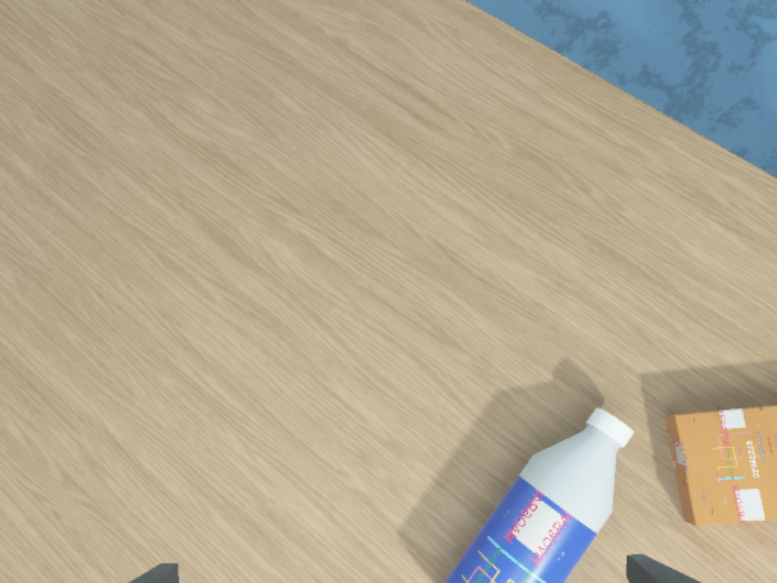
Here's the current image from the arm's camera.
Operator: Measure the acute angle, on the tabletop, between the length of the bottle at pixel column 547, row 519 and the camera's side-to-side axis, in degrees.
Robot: 53°
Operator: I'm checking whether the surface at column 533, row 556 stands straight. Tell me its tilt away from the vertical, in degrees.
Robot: 84°
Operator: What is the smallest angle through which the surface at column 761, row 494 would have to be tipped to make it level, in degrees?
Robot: 0°
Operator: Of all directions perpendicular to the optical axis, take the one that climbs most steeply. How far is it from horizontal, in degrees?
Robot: 17°
